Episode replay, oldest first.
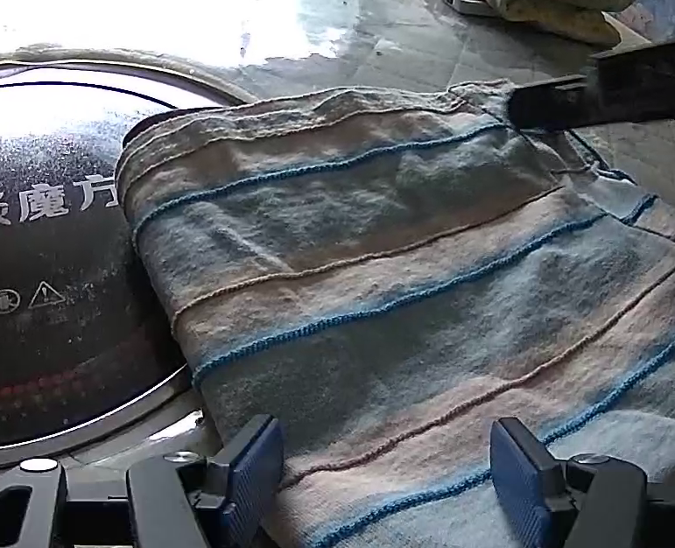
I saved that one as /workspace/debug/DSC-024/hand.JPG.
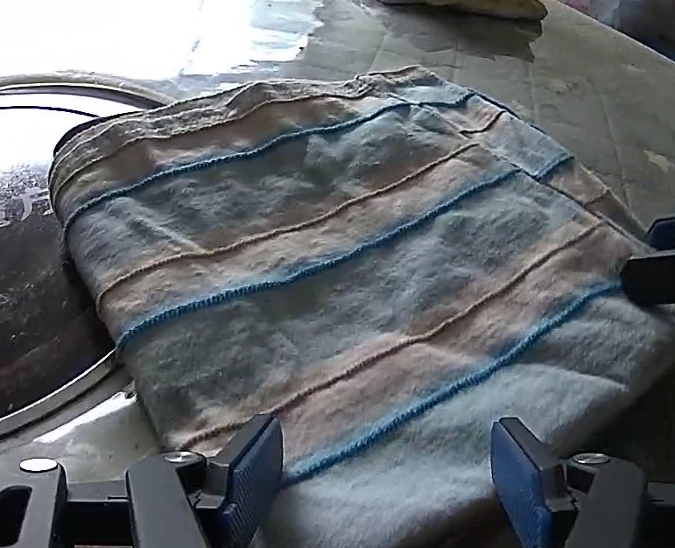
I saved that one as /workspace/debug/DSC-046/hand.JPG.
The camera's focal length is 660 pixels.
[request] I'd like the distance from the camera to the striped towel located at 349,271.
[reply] Depth: 22.8 centimetres.
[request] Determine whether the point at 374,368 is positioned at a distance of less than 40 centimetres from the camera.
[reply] Yes
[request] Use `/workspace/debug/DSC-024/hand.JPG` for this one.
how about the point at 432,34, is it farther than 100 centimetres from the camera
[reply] No
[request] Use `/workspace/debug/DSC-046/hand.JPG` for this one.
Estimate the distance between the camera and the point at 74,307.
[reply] It's 23.3 centimetres away.
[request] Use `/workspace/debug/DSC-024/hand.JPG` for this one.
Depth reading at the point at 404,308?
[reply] About 20.7 centimetres from the camera.
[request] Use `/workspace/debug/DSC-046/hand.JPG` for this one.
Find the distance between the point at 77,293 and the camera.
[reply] Roughly 23.8 centimetres.
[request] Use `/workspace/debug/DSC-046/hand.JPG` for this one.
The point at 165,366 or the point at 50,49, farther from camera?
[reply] I think the point at 50,49.
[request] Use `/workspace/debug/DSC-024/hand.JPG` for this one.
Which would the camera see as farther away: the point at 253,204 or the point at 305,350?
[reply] Looks like the point at 253,204.
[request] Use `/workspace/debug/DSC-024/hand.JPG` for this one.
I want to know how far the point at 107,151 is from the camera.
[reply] The camera is 29.0 centimetres from the point at 107,151.
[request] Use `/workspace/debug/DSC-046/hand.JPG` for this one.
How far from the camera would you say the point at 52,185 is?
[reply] Approximately 24.7 centimetres.
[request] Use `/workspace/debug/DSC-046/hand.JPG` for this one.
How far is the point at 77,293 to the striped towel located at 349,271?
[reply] About 10.6 centimetres apart.
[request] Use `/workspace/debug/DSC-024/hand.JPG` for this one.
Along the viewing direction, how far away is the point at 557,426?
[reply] The point at 557,426 sits about 17.2 centimetres away.
